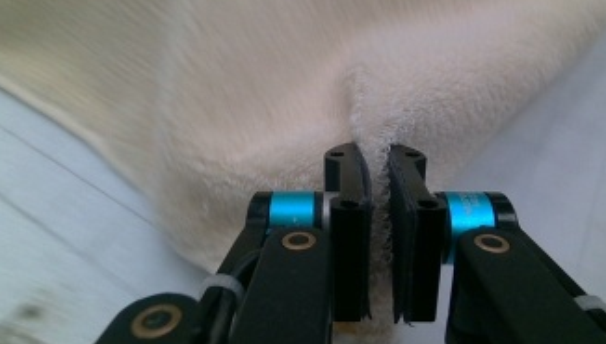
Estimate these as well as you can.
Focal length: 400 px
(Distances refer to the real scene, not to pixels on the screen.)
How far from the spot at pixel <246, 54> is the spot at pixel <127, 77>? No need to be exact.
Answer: 6 cm
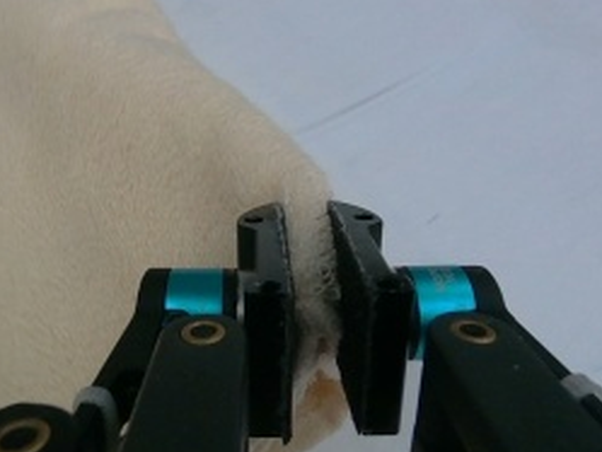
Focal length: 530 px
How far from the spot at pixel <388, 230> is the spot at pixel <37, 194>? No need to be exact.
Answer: 12 cm
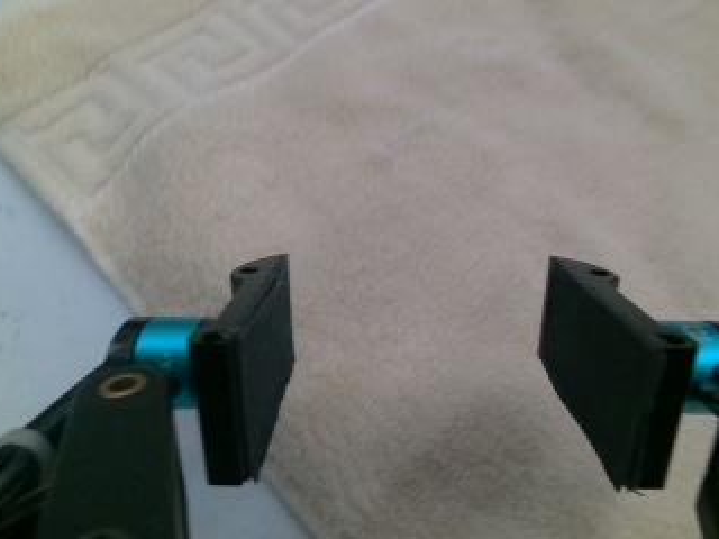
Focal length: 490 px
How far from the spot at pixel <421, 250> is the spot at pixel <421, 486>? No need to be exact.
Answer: 6 cm
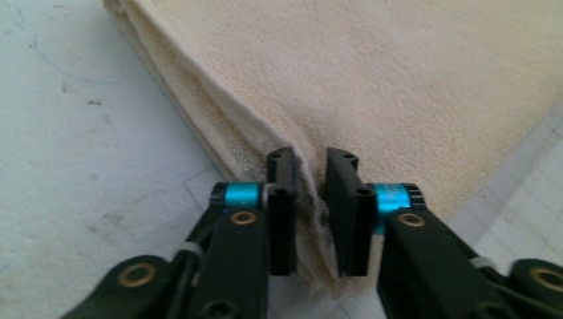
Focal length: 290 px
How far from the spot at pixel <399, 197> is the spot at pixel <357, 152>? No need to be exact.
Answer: 3 cm
